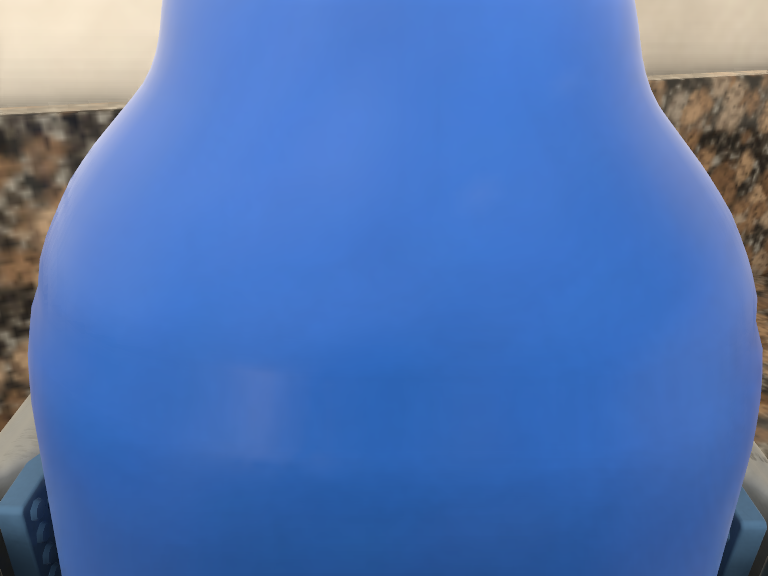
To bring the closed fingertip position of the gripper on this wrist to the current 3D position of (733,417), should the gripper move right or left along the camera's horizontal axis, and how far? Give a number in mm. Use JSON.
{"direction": "right", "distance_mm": 31}

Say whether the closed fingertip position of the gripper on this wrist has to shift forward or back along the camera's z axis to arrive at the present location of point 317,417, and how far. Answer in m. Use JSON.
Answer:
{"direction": "back", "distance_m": 0.081}

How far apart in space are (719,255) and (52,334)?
0.202ft

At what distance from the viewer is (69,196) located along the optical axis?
2.81 inches

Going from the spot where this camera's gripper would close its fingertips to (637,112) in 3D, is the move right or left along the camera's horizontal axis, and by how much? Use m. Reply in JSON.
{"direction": "right", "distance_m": 0.027}

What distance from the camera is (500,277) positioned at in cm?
5.5

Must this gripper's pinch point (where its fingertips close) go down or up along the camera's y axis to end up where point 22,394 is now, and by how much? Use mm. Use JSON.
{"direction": "down", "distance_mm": 35}

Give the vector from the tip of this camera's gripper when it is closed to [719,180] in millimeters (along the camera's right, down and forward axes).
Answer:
(267, -107, 420)

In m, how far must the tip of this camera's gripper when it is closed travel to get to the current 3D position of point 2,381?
0.298

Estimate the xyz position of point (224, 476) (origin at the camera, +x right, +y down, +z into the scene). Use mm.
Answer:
(-12, 15, 54)

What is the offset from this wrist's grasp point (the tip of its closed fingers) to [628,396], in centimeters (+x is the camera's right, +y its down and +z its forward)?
(2.0, -1.2, -8.0)

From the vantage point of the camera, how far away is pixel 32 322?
7.0 centimetres

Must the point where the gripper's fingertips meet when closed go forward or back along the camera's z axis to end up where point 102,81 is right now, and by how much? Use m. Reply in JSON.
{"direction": "forward", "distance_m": 0.208}

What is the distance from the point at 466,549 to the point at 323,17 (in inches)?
2.07

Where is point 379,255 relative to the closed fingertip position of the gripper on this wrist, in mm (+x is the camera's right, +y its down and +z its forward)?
(0, -24, -79)

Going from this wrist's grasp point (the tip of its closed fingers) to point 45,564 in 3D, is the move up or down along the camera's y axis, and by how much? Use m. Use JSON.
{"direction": "down", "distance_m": 0.018}

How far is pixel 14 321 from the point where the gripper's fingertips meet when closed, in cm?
28.2

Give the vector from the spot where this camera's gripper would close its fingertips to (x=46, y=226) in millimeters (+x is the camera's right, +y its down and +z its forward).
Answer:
(-163, -51, 203)

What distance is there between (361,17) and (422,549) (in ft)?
0.168

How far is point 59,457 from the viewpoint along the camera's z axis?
6.2cm
